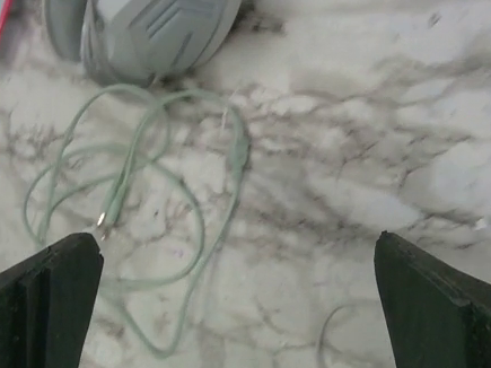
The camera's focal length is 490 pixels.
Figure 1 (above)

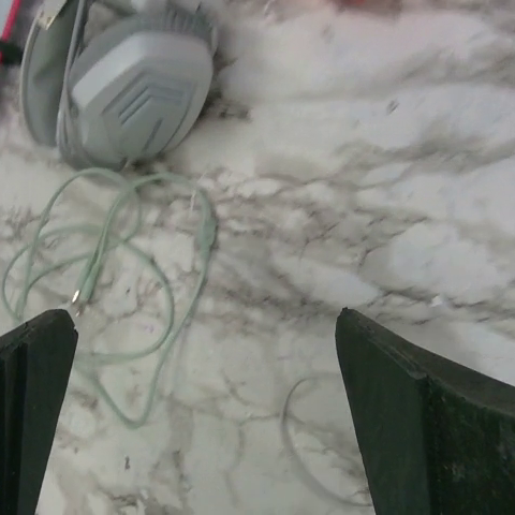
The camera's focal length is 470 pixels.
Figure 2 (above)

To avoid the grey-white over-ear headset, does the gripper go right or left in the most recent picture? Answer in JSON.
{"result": "right"}
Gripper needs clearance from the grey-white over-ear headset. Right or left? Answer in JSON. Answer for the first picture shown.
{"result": "right"}
